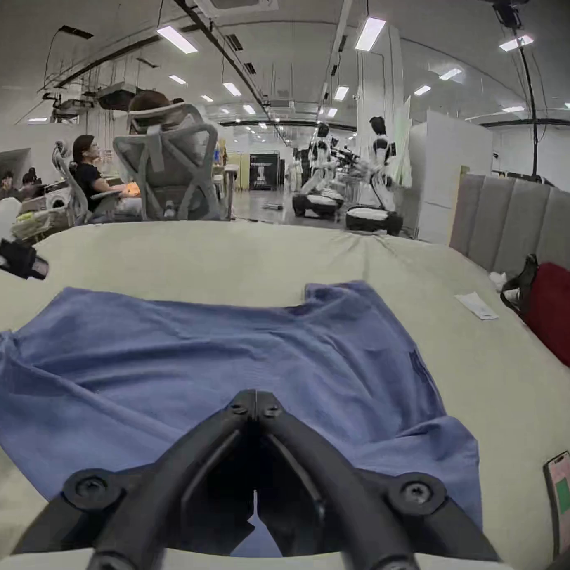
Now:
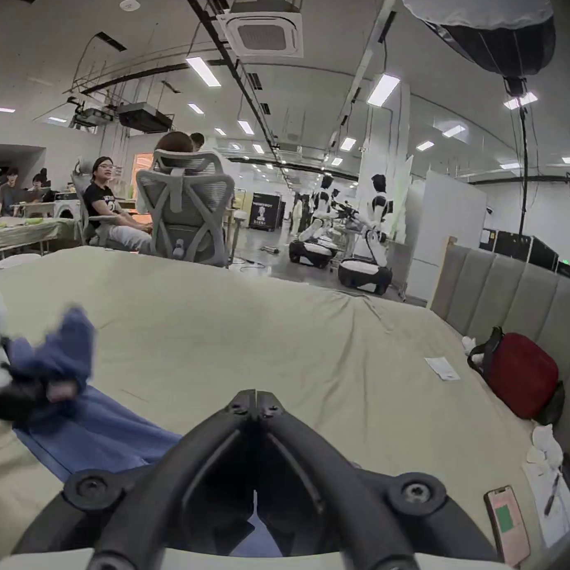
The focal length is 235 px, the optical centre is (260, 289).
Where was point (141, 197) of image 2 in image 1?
[122, 164]
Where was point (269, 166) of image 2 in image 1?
[262, 125]
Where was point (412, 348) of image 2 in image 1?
[438, 284]
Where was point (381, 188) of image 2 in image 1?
[381, 131]
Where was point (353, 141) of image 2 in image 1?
[346, 89]
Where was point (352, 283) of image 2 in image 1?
[361, 229]
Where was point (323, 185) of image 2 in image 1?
[320, 134]
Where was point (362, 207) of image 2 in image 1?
[363, 152]
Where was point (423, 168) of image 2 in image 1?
[422, 111]
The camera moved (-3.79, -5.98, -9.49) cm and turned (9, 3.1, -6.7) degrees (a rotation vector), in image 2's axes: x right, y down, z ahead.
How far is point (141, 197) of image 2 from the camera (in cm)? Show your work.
In image 1: (122, 164)
Lens distortion: too large to triangulate
Estimated depth ~ 113.6 cm
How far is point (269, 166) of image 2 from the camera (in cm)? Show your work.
In image 1: (262, 125)
Lens distortion: too large to triangulate
Estimated depth ~ 696.4 cm
